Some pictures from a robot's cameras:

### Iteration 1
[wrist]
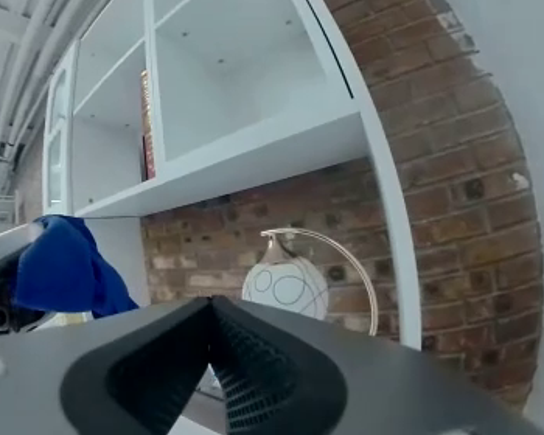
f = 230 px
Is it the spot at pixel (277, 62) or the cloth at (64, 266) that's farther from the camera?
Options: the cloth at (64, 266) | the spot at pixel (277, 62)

the spot at pixel (277, 62)


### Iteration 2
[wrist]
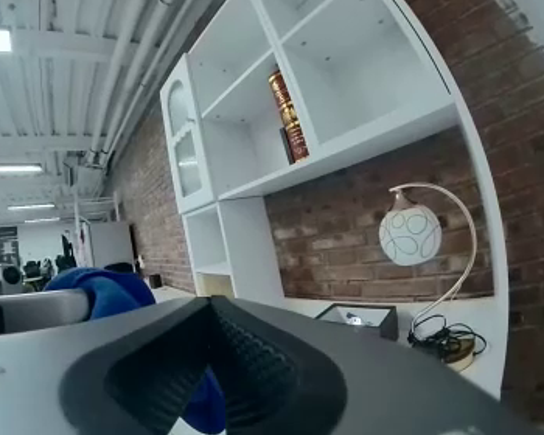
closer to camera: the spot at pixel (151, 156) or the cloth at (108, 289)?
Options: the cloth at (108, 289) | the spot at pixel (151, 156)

the cloth at (108, 289)

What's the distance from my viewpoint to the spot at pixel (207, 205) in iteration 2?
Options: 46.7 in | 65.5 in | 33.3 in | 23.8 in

33.3 in

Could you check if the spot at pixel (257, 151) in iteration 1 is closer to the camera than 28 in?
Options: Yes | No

Yes

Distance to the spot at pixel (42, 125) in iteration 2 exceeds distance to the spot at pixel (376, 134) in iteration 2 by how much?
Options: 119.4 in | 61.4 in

61.4 in

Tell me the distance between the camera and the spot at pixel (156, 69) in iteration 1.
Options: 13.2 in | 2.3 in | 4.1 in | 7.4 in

13.2 in

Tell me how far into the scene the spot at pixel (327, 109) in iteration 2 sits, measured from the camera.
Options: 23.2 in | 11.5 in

23.2 in

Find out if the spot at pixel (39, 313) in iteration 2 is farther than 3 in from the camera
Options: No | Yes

Yes

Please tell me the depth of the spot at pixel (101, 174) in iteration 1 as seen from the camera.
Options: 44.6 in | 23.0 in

23.0 in

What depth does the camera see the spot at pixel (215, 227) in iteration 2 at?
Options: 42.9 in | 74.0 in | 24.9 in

42.9 in

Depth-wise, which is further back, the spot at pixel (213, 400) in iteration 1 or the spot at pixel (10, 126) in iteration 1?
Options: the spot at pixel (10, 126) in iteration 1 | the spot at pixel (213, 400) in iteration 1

the spot at pixel (10, 126) in iteration 1

